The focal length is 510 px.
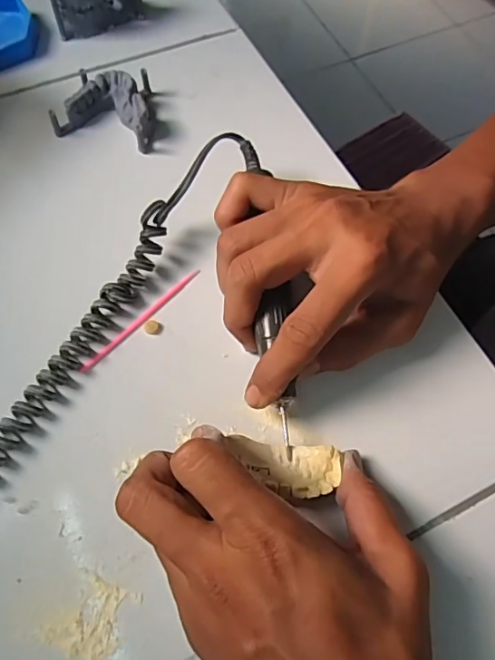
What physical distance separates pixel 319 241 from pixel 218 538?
149 millimetres

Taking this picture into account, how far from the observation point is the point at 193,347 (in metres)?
0.307

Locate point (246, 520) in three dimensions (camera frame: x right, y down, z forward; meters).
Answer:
(-0.001, 0.076, 0.201)

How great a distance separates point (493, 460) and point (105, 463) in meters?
0.215

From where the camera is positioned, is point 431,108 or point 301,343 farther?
point 431,108

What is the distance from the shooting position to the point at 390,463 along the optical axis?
0.920 ft

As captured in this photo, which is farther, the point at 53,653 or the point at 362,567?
the point at 53,653

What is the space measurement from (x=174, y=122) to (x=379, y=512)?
1.006ft

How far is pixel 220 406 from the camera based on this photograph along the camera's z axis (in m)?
0.293

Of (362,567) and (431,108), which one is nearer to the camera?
(362,567)

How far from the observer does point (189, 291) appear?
322mm

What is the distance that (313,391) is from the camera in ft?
0.979

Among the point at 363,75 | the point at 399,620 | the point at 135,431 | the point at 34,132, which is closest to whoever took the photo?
the point at 399,620

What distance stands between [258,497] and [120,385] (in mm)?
125

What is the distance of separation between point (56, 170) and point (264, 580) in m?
0.311

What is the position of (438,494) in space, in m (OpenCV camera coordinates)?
(0.103, 0.089, 0.275)

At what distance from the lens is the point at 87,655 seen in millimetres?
236

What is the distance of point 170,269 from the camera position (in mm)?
330

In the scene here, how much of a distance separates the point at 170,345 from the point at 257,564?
14.6 centimetres

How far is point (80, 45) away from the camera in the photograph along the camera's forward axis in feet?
1.359

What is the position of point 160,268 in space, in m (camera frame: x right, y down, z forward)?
(-0.057, -0.040, 0.330)

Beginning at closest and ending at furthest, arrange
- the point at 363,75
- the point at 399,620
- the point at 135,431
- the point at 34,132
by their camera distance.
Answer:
the point at 399,620, the point at 135,431, the point at 34,132, the point at 363,75

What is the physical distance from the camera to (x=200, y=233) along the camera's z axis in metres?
0.341
